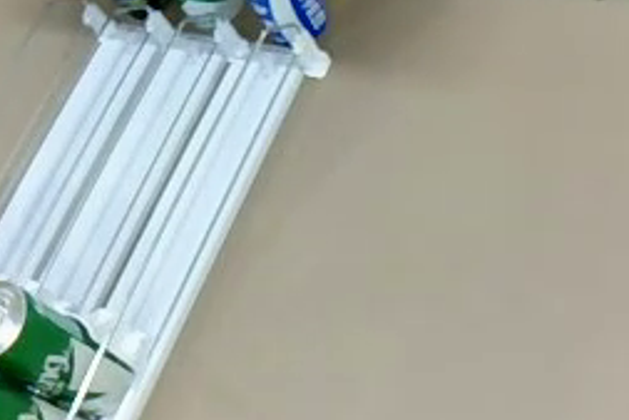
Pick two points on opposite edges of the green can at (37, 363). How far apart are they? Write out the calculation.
True span ≈ 5.3 cm
Edges: (22, 390), (64, 316)
Apparent span = √((64 − 22)² + (390 − 316)²) = 85 px
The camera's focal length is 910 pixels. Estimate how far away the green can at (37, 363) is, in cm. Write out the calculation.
Distance = focal length × true span / apparent span = 910 × 5.3 / 85 = 56.7 cm
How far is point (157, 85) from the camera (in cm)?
75.4
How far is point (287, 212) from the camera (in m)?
0.654
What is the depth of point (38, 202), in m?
0.743
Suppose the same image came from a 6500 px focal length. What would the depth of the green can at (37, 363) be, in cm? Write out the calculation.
Distance = focal length × true span / apparent span = 6500 × 5.3 / 85 = 405.3 cm
